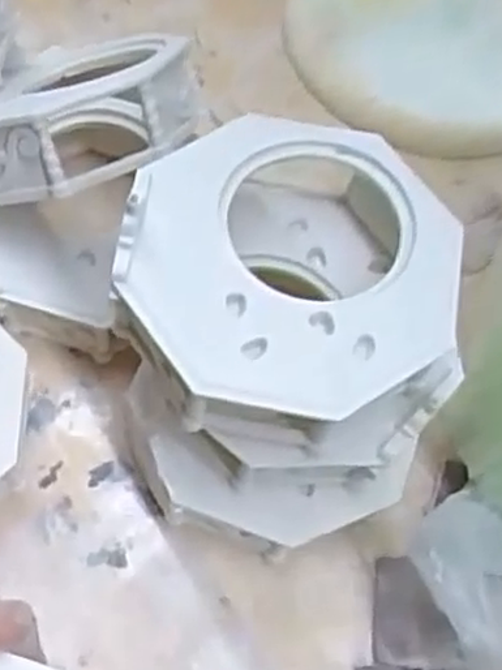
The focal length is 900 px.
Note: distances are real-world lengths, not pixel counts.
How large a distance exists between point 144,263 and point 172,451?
3.23 inches

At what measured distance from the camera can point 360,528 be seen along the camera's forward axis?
39.1 cm

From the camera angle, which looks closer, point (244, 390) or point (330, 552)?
point (244, 390)

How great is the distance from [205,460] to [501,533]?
0.397ft

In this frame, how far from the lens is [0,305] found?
38.6cm

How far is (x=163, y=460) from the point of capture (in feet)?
1.156

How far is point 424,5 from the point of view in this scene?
50.8 centimetres

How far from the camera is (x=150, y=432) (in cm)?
35.6

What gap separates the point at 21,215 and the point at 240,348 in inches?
5.45

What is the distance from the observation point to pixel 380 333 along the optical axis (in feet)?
1.026

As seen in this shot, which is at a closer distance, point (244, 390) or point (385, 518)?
point (244, 390)

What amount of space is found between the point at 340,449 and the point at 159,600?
0.105 m

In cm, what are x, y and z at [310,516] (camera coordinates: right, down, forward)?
(2.3, 7.2, 35.6)

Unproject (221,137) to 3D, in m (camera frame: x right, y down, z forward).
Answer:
(-0.012, -0.073, 0.342)

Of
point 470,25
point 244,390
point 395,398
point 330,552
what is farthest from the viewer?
point 470,25

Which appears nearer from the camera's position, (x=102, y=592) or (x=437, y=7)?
(x=102, y=592)

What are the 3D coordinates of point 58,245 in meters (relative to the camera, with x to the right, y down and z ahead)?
(-0.085, -0.039, 0.392)

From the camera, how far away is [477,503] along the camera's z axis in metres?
0.372

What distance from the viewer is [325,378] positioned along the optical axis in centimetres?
30.3

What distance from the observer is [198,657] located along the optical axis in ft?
1.175

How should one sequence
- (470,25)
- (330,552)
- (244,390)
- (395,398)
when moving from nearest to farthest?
(244,390) < (395,398) < (330,552) < (470,25)
